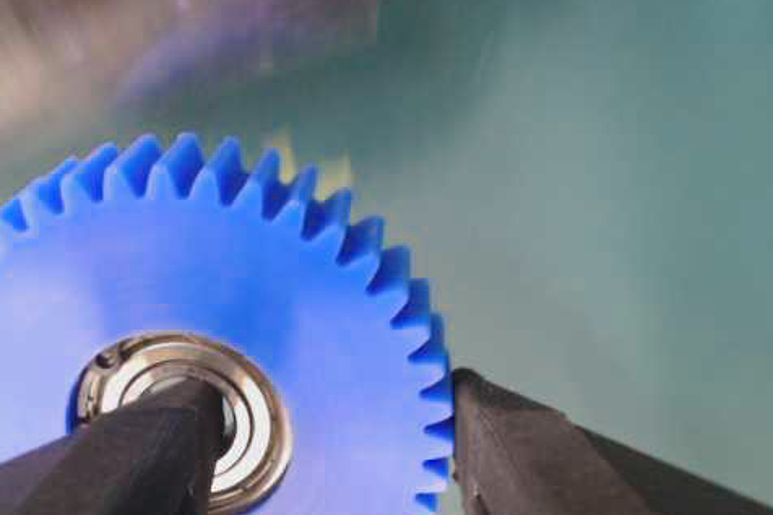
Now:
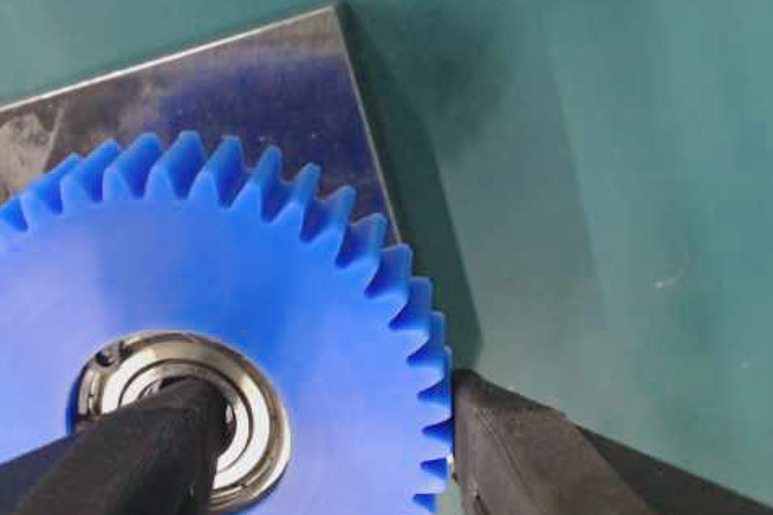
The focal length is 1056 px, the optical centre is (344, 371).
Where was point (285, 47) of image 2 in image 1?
out of view
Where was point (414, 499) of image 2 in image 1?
moved
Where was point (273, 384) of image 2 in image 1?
moved
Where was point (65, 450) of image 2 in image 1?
on the gripper
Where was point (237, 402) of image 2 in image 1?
moved
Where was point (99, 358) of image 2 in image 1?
moved
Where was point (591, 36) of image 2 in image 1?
out of view
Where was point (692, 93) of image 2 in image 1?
out of view
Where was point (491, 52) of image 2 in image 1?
out of view
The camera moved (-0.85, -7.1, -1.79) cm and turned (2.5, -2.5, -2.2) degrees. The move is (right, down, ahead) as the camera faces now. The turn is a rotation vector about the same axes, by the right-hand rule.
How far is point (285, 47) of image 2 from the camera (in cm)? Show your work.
Same point in image 1: out of view, so can't triangulate
Estimated depth: about 21.2 cm
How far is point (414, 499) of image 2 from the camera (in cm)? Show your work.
Same point in image 1: it moved, so can't triangulate
Estimated depth: about 16.1 cm
